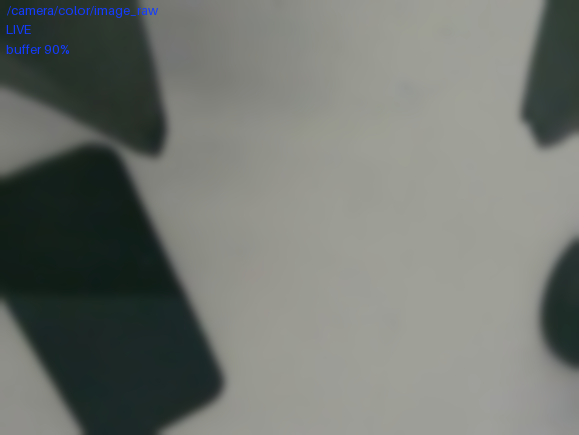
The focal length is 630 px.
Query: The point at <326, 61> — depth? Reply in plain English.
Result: Its depth is about 31.1 centimeters.
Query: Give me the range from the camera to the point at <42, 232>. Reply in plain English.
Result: That's 28.0 centimeters.
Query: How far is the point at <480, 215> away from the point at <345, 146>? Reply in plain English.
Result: It comes to 10.4 centimeters.
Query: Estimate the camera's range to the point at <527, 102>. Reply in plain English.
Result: Its depth is about 14.7 centimeters.
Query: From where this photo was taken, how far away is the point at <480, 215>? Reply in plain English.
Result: About 37.4 centimeters from the camera.
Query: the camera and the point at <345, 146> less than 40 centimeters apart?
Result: yes
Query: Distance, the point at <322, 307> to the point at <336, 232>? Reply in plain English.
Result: My estimate is 4.4 centimeters.
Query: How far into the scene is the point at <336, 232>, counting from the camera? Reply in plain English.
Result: About 34.0 centimeters.
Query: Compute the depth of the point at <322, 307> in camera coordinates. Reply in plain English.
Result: That's 35.1 centimeters.
